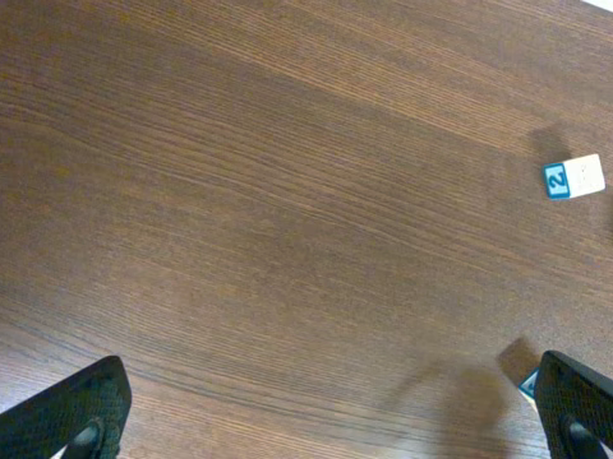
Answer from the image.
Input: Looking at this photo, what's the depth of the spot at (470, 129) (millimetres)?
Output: about 345 millimetres
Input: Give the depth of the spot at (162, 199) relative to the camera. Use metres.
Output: about 0.340 metres
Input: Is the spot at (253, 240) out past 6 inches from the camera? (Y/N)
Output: Y
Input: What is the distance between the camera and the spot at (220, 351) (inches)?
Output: about 13.4 inches
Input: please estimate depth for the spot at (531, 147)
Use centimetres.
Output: about 34.6 centimetres
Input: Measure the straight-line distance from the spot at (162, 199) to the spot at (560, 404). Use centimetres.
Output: about 31.3 centimetres
